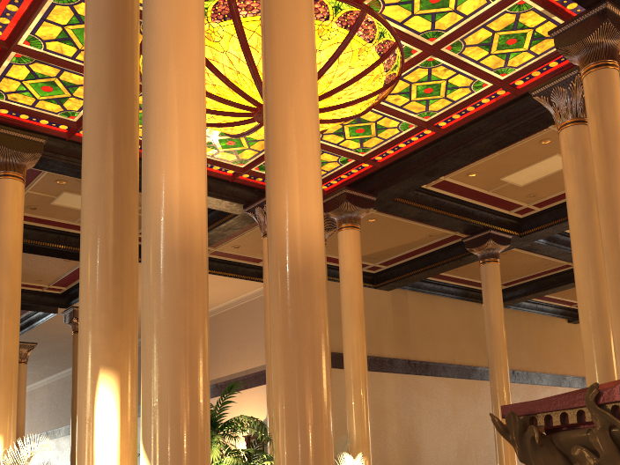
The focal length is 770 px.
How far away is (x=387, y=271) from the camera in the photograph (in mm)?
16811

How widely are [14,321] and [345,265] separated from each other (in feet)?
15.6

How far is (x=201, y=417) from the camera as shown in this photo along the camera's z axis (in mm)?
3778

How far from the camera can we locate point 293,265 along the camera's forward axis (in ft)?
14.8

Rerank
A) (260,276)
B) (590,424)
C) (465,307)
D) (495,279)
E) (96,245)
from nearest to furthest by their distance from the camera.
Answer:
1. (590,424)
2. (96,245)
3. (495,279)
4. (260,276)
5. (465,307)

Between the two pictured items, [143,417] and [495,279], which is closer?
[143,417]

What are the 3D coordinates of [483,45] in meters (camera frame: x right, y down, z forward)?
(1.92, -2.05, 8.86)

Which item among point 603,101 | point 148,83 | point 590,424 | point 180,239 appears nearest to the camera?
point 590,424

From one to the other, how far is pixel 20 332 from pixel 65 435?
26.0ft

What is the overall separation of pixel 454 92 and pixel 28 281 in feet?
34.5

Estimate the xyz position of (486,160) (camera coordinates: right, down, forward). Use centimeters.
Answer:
(266, -106, 1177)

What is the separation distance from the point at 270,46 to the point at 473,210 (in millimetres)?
9033

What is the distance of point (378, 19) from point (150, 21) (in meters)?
4.11

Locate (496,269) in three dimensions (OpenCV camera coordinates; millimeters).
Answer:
(3375, 661, 13748)

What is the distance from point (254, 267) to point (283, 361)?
38.6 ft

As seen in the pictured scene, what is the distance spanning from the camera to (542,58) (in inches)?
361

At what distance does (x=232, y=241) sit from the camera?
47.8ft

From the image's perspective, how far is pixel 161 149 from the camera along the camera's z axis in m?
4.19

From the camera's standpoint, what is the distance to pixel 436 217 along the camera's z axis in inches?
514

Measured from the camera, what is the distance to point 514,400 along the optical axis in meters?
19.2

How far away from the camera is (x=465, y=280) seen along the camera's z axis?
710 inches

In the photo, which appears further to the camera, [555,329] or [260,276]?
[555,329]

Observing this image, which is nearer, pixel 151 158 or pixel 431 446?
pixel 151 158
